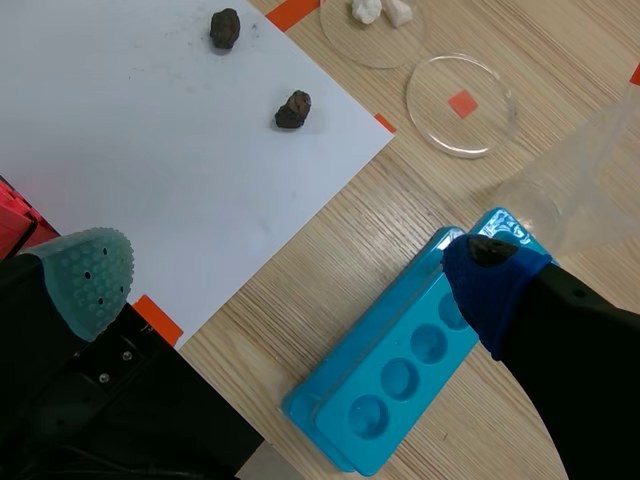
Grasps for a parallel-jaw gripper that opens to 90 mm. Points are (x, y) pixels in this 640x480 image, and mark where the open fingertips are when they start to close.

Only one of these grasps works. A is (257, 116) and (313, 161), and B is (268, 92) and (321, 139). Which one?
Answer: B

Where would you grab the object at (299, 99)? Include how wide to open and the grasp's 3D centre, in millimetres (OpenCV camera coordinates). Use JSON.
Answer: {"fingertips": [[275, 97], [314, 135]], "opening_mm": 40, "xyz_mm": [-23, -88, 285]}

